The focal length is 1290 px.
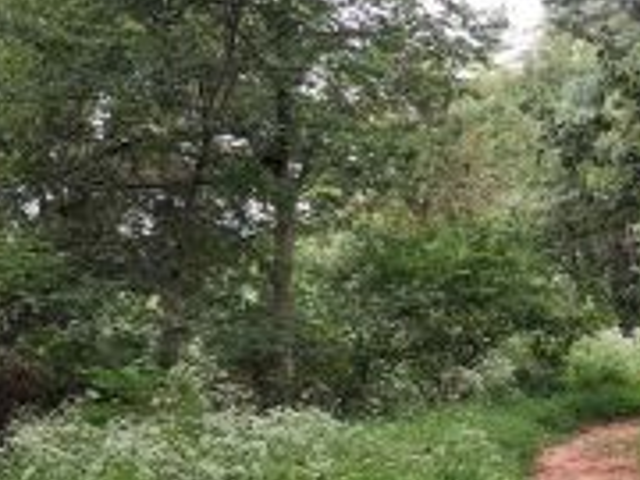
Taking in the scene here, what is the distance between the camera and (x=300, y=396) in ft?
61.6

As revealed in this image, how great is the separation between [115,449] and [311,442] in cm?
224

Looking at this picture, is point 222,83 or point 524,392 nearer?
point 222,83

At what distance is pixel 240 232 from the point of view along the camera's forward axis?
65.3 ft

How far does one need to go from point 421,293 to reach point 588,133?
4219 mm

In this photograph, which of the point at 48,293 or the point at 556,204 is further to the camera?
the point at 556,204

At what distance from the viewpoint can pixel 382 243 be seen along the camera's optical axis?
2116 centimetres

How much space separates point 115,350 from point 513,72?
23846 mm

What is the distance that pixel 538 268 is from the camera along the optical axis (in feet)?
71.5

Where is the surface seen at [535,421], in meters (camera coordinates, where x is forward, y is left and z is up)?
(19.36, -3.29, -2.77)

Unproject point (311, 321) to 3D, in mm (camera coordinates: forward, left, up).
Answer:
(19402, 97, -1224)

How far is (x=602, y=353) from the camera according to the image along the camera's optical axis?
26.9m

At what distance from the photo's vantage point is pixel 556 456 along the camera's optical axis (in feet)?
57.2

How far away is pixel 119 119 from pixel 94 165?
0.89 metres

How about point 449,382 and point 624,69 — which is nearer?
point 624,69

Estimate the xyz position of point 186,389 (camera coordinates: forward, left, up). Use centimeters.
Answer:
(1272, 125, -145)

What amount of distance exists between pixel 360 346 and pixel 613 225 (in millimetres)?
4355

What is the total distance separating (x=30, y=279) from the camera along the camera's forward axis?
676 inches

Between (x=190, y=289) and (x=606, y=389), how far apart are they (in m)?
8.78

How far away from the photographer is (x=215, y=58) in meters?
18.3

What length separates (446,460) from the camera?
11898mm
